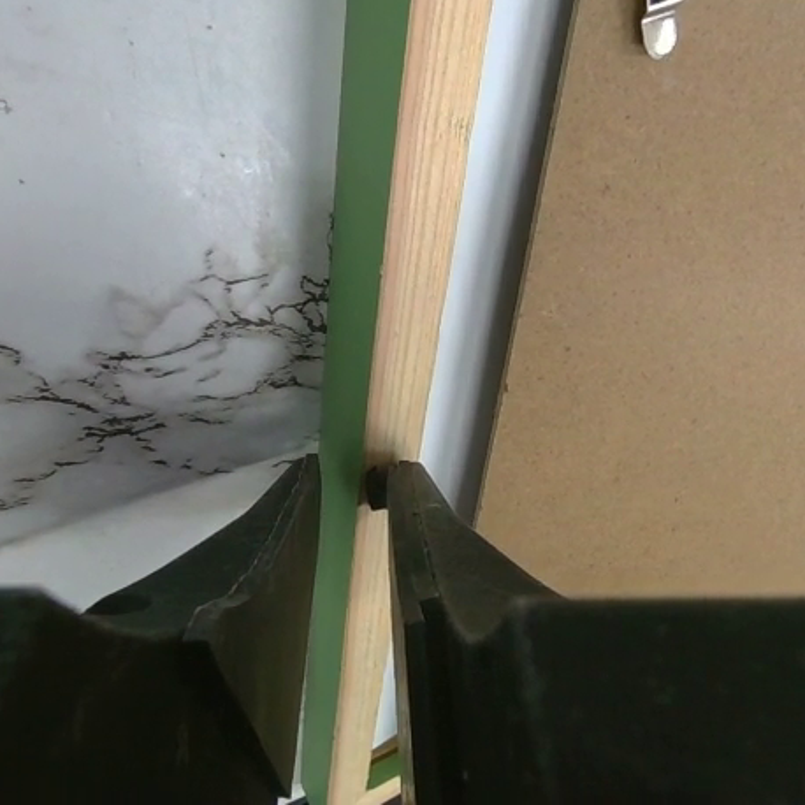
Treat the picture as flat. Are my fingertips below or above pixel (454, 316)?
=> below
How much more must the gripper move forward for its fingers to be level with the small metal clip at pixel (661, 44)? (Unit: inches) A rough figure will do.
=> about 3 inches
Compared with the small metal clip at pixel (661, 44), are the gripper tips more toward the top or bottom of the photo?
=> bottom
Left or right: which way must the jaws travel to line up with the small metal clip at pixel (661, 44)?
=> right
